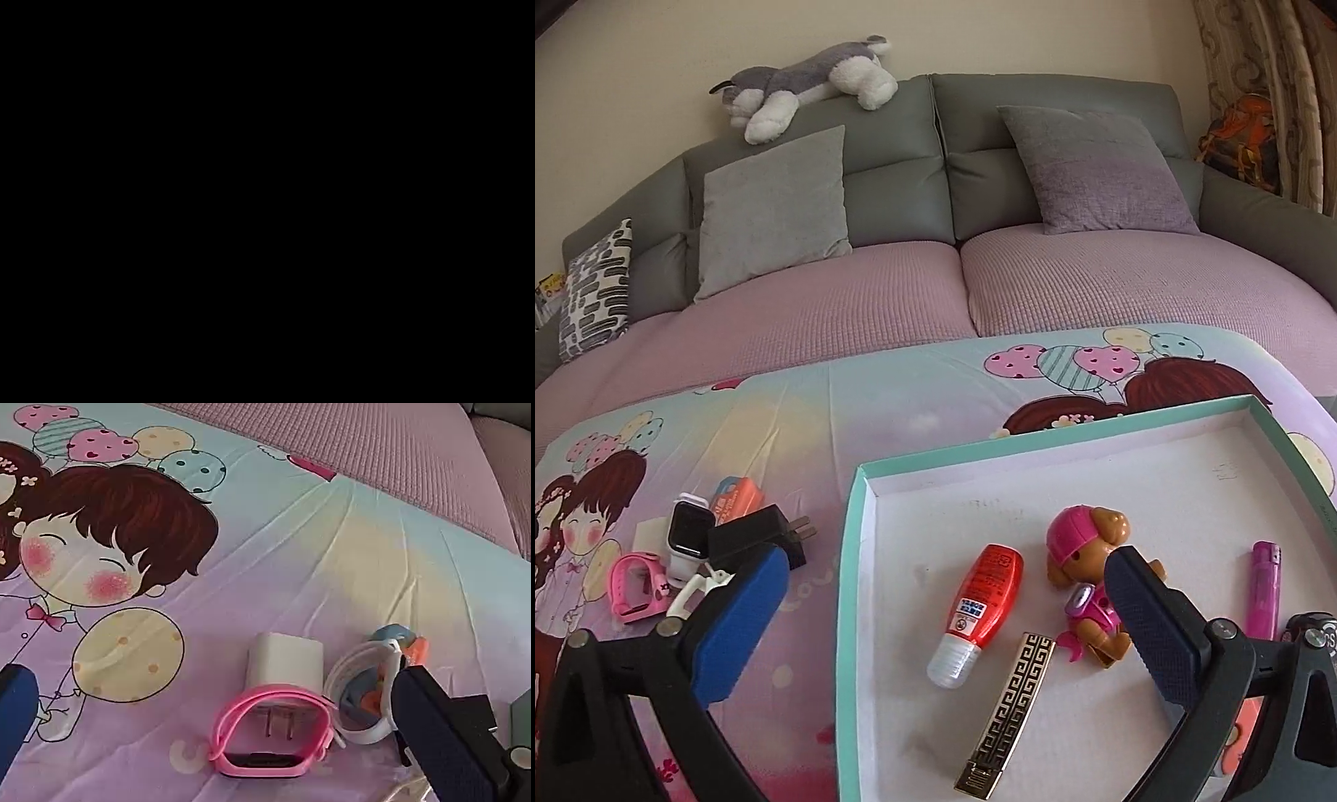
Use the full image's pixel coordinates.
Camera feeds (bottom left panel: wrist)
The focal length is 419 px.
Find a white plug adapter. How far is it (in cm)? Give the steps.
Position in the image: (284, 660)
Opposite edges: (248, 659), (324, 665)
Apparent size = √((324 - 248)² + (665 - 659)²) = 76 px
Physical size ≈ 4.3 cm
Distance from the camera = focal length × physical size / apparent size = 419 × 4.3 / 76 = 23.7 cm
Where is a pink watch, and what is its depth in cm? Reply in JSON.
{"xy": [269, 735], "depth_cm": 20.7}
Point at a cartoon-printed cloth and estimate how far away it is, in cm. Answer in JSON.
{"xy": [146, 797], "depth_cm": 18.0}
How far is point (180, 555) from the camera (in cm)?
29.0
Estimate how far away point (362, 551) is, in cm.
32.5
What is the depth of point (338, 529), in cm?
33.6
